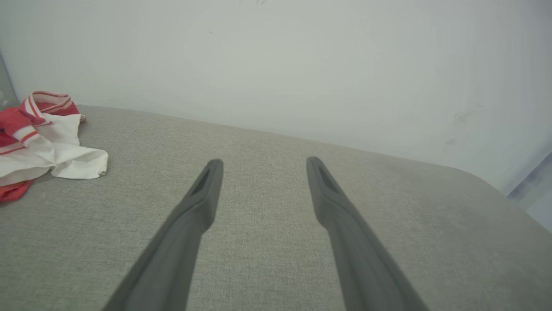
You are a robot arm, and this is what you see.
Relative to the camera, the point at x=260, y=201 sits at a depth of 27.9 cm.
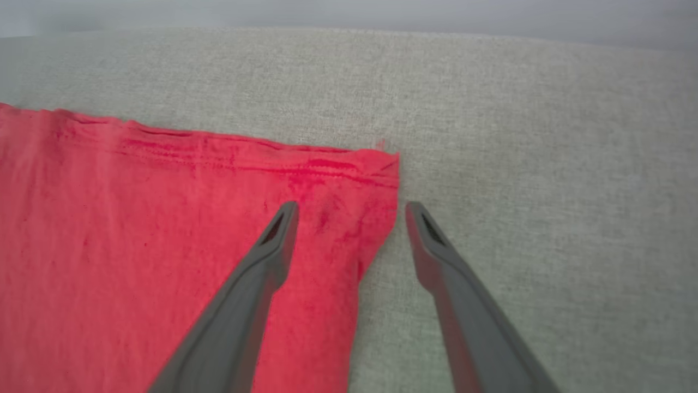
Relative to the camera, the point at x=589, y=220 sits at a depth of 12.8 cm.
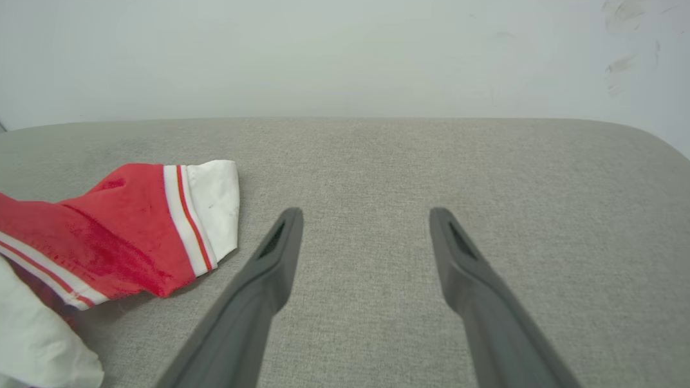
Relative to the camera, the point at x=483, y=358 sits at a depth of 6.5 cm.
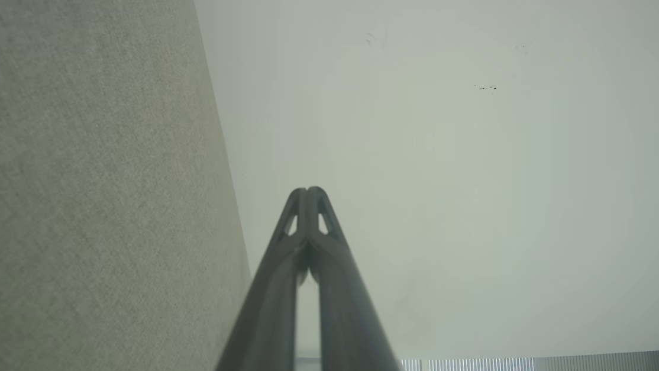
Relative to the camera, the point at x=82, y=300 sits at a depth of 16.2 cm.
